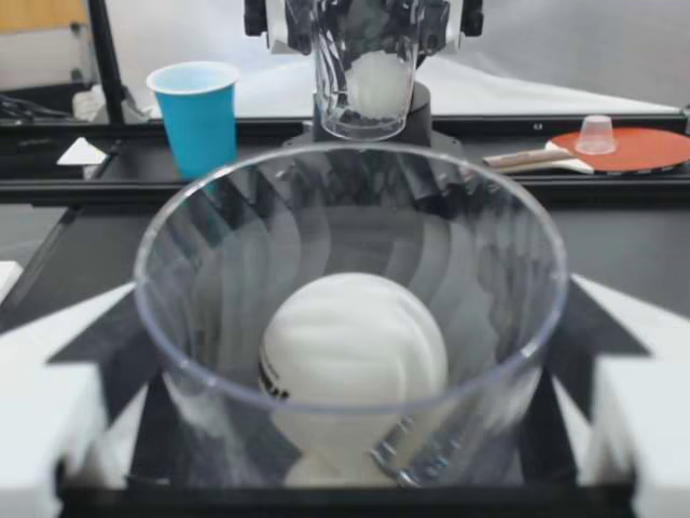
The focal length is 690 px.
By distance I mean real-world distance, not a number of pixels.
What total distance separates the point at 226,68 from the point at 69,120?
258 mm

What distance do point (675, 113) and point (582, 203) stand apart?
0.819 ft

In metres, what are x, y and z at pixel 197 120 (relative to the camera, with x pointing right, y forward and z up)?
(-0.145, 0.690, 0.149)

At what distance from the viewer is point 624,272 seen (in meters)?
0.60

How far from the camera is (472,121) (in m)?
0.84

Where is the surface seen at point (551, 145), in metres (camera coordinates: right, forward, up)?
(0.245, 0.801, 0.144)

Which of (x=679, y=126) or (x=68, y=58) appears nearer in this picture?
(x=679, y=126)

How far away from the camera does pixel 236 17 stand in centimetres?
96.1

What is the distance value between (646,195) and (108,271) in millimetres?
535

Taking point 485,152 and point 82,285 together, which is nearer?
point 82,285

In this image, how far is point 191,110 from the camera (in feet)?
2.24

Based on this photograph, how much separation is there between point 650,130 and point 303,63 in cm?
53.4

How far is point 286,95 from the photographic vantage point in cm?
100.0

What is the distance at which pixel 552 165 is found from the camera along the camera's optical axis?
75.1 centimetres

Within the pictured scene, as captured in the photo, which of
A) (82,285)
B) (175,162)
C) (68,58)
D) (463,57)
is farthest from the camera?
(68,58)

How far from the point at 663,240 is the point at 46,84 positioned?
2073 mm

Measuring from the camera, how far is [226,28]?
96.6 centimetres

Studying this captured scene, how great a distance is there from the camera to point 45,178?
0.76 metres

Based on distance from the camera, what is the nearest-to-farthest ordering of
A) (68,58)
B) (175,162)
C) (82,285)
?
1. (82,285)
2. (175,162)
3. (68,58)

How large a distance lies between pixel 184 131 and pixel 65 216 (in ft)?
0.49

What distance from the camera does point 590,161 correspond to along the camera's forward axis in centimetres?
75.3

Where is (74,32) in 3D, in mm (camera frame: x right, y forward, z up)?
(-1059, 2724, 937)

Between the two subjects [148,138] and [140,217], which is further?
[148,138]
